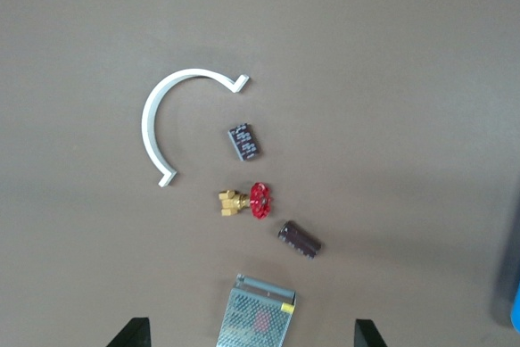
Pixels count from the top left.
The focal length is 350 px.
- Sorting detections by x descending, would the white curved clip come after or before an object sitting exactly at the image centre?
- After
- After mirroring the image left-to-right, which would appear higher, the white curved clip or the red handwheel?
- The white curved clip
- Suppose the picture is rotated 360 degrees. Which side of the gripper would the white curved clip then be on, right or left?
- Left
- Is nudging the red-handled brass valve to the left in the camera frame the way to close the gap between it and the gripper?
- No
